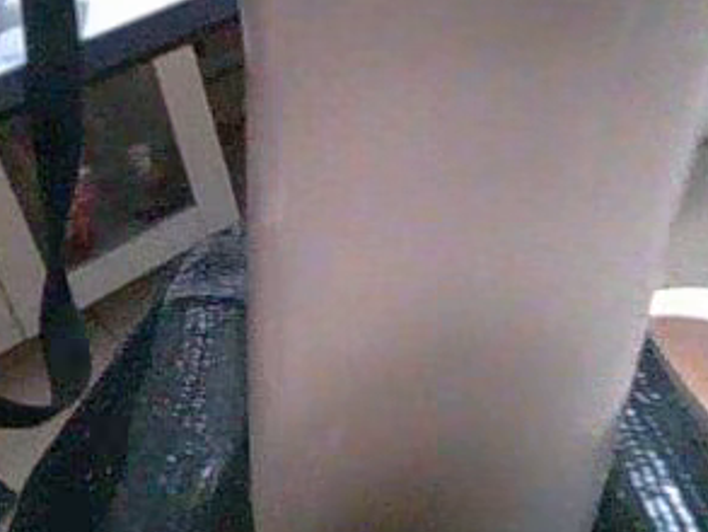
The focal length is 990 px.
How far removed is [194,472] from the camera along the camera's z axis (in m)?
0.06

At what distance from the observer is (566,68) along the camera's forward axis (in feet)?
0.19

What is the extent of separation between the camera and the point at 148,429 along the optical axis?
0.06m

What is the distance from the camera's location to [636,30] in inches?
2.30
